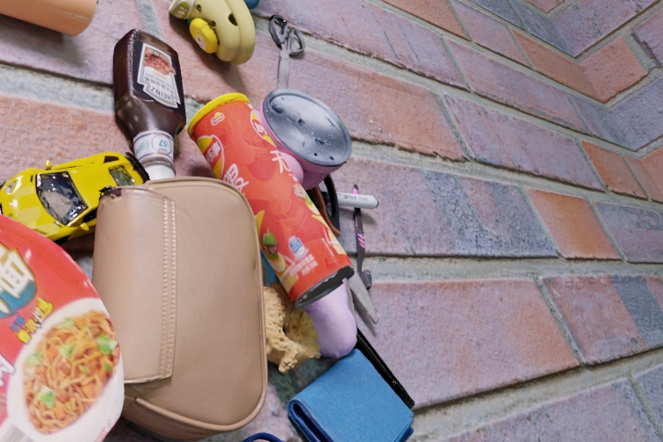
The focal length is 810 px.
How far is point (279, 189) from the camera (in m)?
0.760
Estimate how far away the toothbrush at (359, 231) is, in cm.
100.9
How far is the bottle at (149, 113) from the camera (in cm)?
81.6
